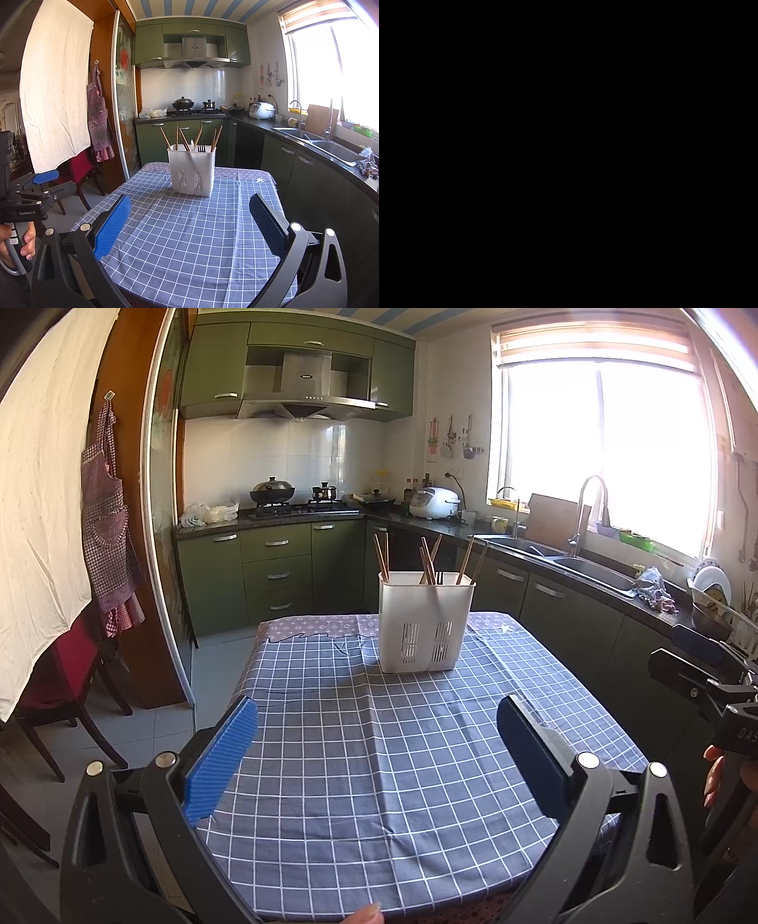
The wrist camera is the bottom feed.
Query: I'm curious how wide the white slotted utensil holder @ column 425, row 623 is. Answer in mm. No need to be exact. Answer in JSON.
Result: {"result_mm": 138}
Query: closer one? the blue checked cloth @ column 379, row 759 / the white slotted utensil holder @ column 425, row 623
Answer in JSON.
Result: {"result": "blue checked cloth"}
